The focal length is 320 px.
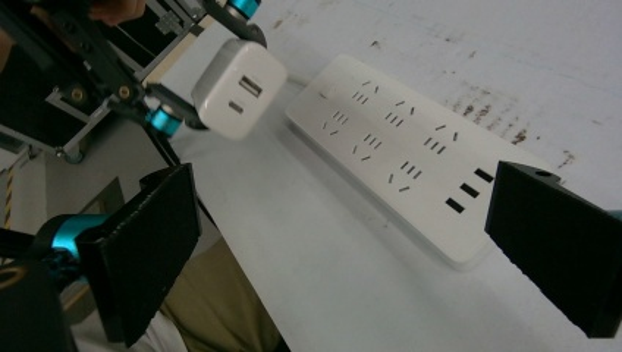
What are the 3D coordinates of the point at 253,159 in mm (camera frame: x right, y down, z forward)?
(-63, -18, 351)

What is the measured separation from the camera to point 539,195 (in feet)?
0.260

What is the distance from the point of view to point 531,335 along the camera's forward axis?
0.619ft

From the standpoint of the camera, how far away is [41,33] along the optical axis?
15.8cm

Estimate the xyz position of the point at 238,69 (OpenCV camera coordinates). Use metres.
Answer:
(-0.034, -0.051, 0.152)

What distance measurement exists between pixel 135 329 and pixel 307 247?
0.710 feet

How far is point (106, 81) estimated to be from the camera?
0.168 m

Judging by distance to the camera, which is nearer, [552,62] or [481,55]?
[552,62]

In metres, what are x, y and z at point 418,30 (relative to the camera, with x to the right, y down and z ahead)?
(0.112, -0.151, 0.328)

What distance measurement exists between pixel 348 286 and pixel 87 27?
233 mm

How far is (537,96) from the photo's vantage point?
24.7 centimetres

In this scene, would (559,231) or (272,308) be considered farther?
(272,308)

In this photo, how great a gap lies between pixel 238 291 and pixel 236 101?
341mm

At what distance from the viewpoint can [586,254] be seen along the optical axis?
6.8 cm

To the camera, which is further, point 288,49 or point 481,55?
point 288,49

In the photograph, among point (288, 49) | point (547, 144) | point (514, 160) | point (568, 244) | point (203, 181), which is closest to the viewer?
point (568, 244)

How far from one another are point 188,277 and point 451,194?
0.402 m

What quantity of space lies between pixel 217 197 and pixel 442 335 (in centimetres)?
24.8

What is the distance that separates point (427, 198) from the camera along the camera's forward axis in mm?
221

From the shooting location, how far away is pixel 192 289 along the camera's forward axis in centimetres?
46.1

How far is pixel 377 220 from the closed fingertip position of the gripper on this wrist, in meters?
0.158

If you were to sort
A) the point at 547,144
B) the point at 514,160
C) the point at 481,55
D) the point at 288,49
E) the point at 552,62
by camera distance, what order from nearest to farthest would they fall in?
the point at 514,160 < the point at 547,144 < the point at 552,62 < the point at 481,55 < the point at 288,49

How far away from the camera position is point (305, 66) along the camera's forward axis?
1.242 ft

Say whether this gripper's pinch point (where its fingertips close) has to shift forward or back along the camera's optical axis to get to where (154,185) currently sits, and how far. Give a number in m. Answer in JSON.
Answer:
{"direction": "back", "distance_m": 0.034}

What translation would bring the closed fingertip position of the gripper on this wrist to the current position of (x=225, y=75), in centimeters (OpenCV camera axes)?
(-4.9, -5.4, 3.9)

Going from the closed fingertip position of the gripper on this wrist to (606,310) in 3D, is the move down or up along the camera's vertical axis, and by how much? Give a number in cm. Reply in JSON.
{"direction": "down", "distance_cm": 2.1}

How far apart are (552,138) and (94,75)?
0.298 m
